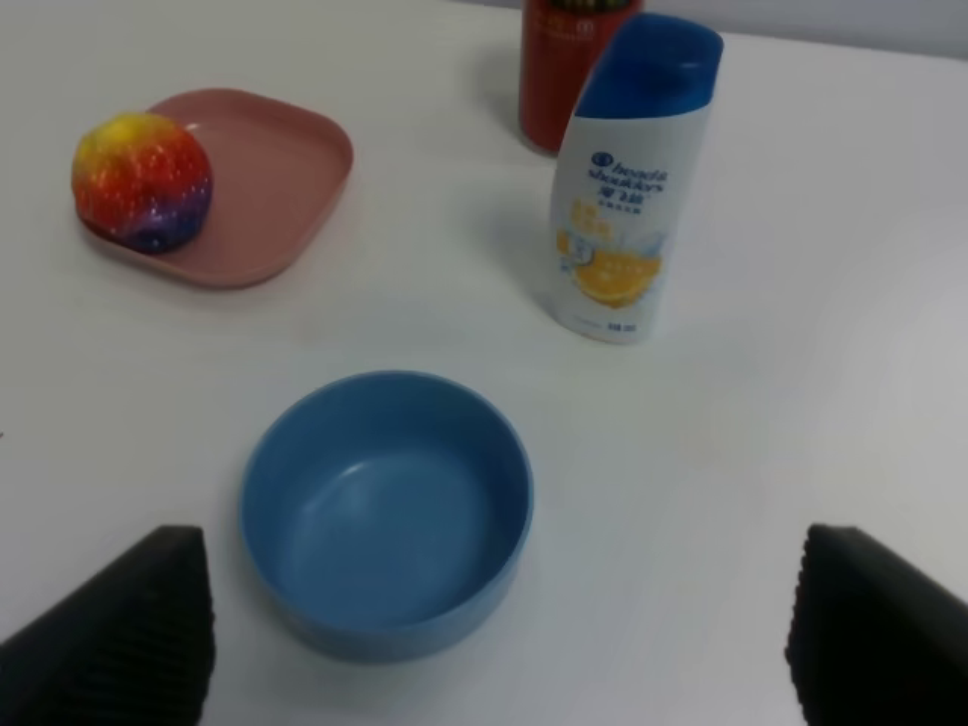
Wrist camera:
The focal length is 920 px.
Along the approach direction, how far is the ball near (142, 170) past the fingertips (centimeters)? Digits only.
35.9
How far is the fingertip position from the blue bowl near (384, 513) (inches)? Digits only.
11.3
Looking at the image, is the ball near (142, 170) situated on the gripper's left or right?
left
